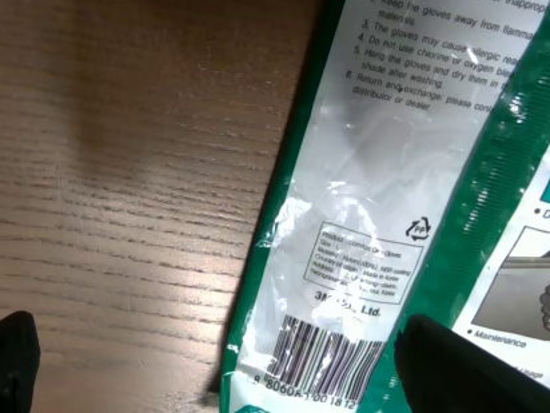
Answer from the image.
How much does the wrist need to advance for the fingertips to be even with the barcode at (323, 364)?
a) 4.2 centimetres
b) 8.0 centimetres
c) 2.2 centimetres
a

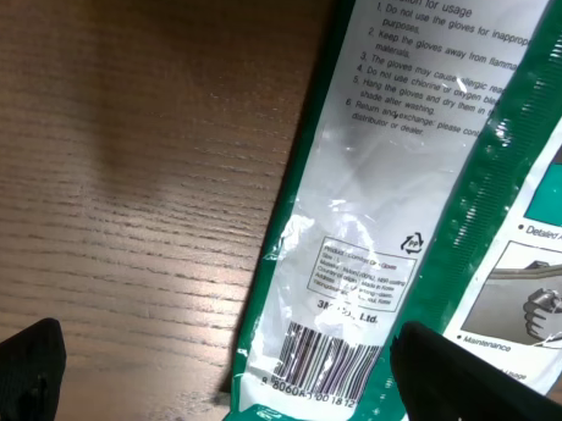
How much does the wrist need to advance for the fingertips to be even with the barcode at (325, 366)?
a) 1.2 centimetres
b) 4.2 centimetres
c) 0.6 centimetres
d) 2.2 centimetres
b

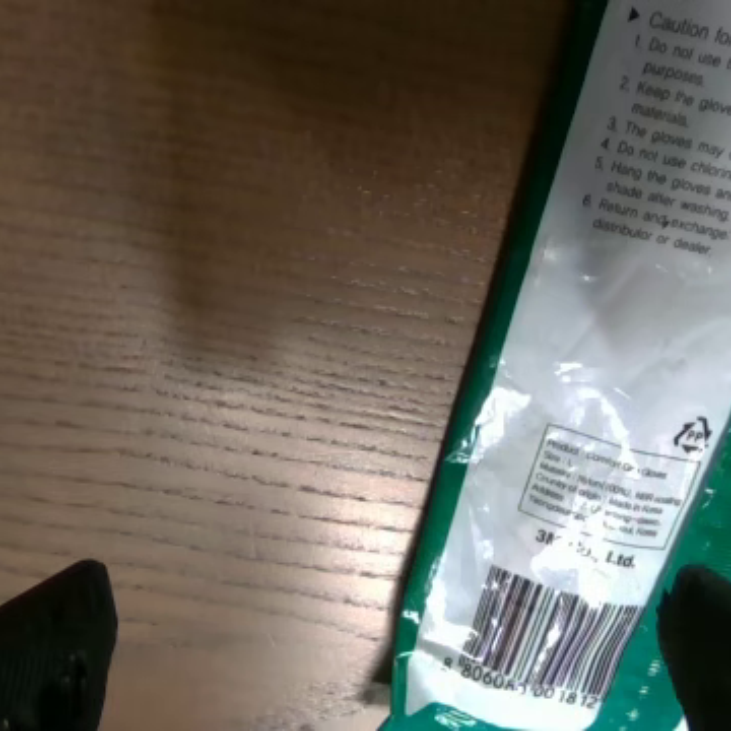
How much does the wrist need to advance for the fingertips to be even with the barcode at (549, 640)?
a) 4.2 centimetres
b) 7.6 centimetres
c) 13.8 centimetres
a

